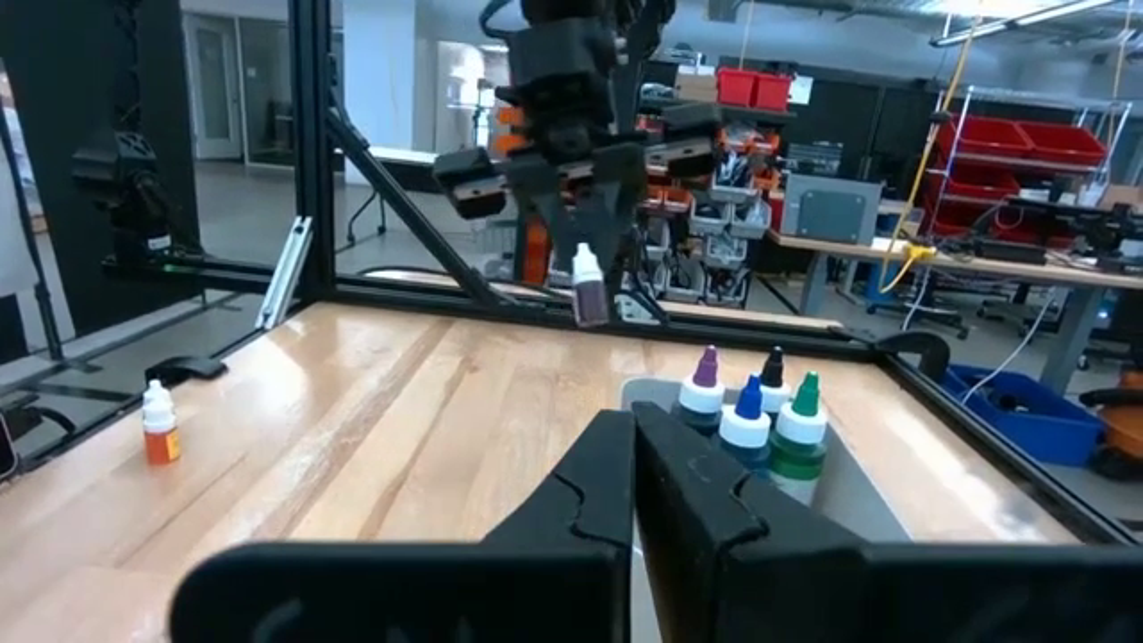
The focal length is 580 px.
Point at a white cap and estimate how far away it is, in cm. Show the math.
Pixel: (743, 431)
Edge pixels: (720, 422), (768, 434)
Span in pixels = √((768 - 720)² + (434 - 422)²) = 49 px
True span ≈ 2.7 cm
Distance from the camera = focal length · true span / span in pixels = 580 · 2.7 / 49 = 32.0 cm
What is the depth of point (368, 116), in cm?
472.7
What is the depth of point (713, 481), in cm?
7.3
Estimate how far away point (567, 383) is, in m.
0.58
